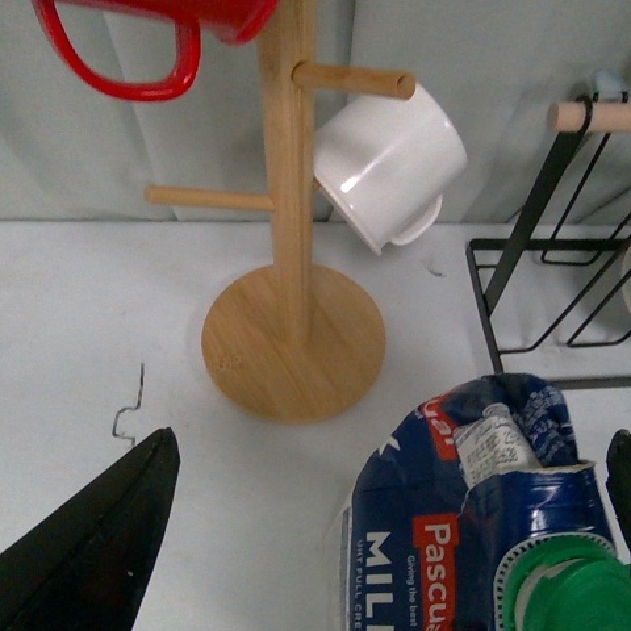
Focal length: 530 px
How far ahead along the tool axis is the milk seen at <479, 525> from the TCP (mm)? Digits only.
6
How much approach distance remains between the fingertips and the red mug seen at <188, 53> (mm)? Digits only.
102
Follow the gripper's pointing line: does it get within 40 mm of the red mug seen at <188, 53>? (Y/N)
N
